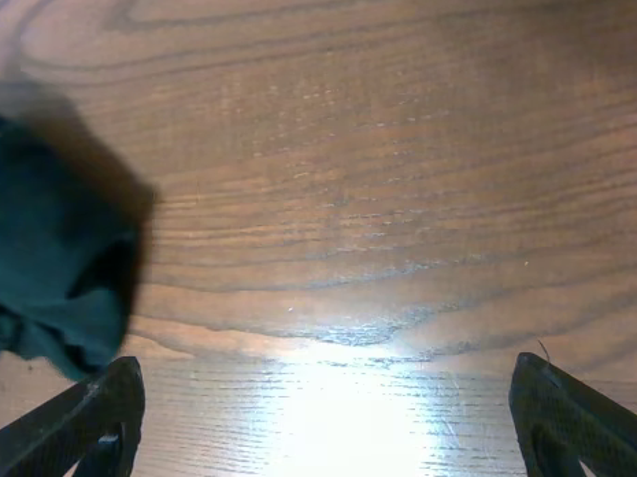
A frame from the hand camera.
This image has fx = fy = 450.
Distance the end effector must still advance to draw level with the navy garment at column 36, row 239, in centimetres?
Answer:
18.3
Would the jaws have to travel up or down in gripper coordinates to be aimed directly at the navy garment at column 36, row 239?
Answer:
down
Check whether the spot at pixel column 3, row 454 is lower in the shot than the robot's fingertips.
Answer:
yes
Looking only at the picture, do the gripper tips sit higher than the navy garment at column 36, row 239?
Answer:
no
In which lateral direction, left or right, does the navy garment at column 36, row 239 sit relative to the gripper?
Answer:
left
